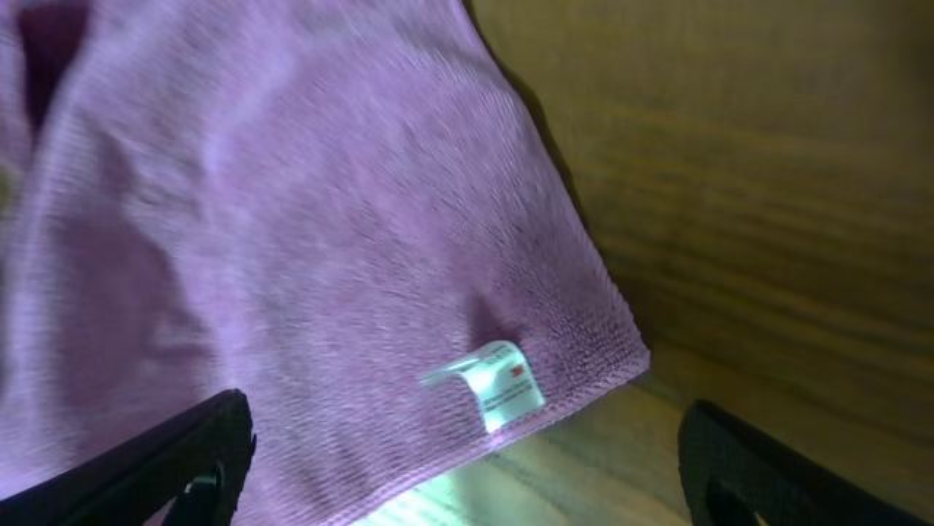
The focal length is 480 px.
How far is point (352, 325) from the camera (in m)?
0.16
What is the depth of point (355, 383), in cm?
15.5
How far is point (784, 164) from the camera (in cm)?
12.1
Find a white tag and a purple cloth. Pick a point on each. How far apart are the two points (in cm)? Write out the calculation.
White tag: at (493, 370), depth ≈ 14.0 cm
Purple cloth: at (296, 227), depth ≈ 16.9 cm
Gap in the image plane ≈ 8.2 cm
Depth gap = 16.9 - 14.0 = 2.9 cm
Total distance = √(gap in the image plane² + depth gap²) = √(8.2² + 2.9²) = 8.7 cm
